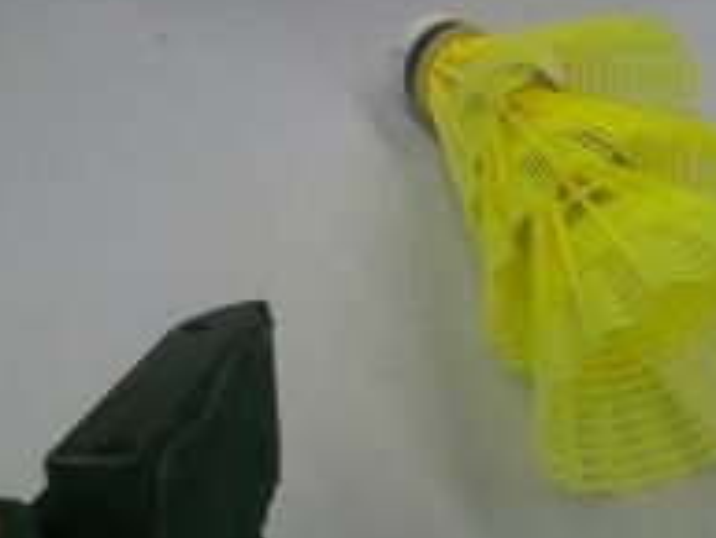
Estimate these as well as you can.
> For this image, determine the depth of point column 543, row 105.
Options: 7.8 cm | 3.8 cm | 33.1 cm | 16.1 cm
16.1 cm
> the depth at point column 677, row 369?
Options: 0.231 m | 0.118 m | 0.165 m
0.165 m
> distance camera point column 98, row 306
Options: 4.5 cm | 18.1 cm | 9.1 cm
18.1 cm
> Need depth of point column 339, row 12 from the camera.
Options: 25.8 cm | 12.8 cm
25.8 cm
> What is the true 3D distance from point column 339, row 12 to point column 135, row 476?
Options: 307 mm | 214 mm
214 mm
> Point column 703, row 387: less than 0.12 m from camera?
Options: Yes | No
No
